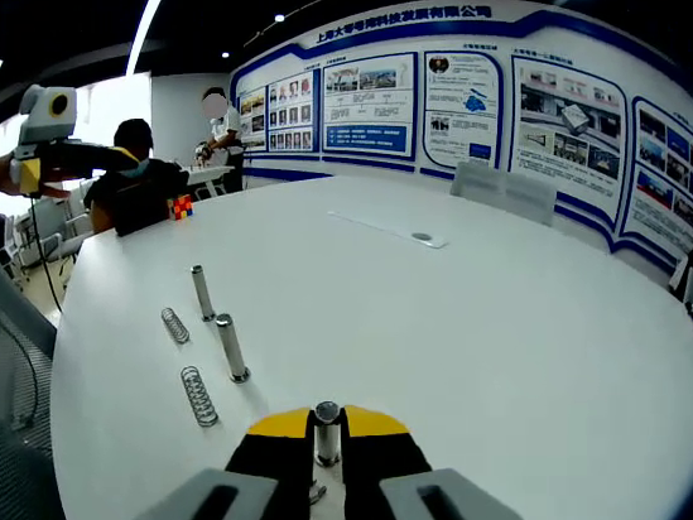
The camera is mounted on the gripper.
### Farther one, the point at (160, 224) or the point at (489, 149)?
The point at (489, 149)

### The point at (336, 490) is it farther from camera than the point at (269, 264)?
No

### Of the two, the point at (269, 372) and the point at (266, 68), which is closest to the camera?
The point at (269, 372)

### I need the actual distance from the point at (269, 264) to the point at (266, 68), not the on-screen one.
405.7 centimeters

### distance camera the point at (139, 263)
36.0 centimeters

